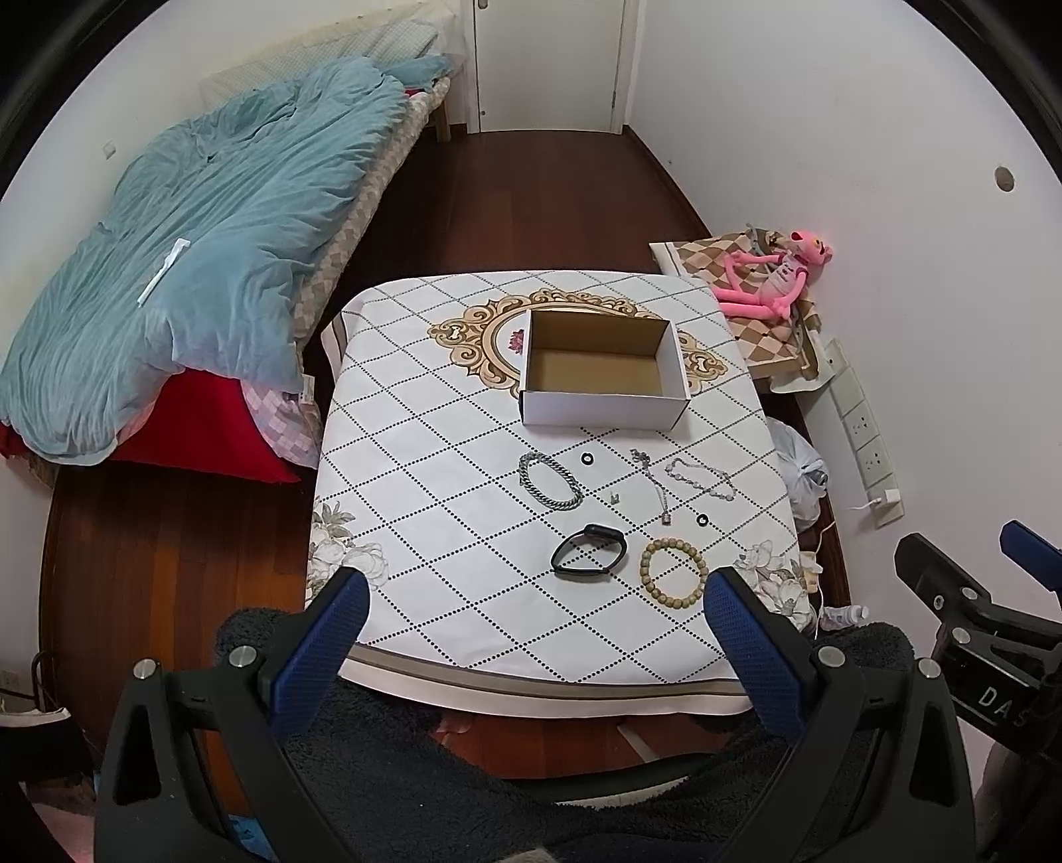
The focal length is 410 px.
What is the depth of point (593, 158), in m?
1.713
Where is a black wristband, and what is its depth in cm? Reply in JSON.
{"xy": [599, 532], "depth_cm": 39.2}
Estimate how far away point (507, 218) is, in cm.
140.1
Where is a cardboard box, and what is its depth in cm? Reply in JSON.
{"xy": [591, 370], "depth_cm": 51.4}
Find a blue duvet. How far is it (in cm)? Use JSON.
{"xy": [256, 181], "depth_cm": 60.2}
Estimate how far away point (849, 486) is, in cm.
74.1
